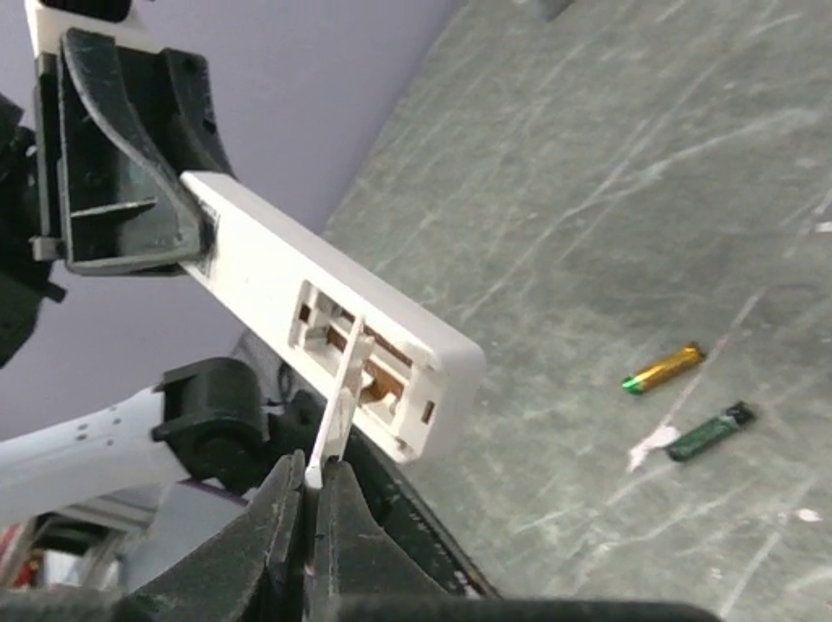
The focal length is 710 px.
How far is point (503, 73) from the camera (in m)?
0.616
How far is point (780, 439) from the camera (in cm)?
31.8
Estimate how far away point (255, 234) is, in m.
0.228
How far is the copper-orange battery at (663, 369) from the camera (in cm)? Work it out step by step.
True size ~ 4.2 cm
Endpoints: (626, 390), (700, 350)
Size in the image = sqrt((700 - 626)**2 + (390 - 350)**2) = 84 px
Distance = focal length * true size / size in the image = 710 * 4.2 / 84 = 35.5 cm
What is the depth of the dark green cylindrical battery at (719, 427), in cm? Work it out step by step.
True size ~ 4.2 cm
Endpoints: (670, 456), (750, 409)
Size in the image = sqrt((750 - 670)**2 + (456 - 409)**2) = 93 px
Distance = focal length * true size / size in the image = 710 * 4.2 / 93 = 32.1 cm
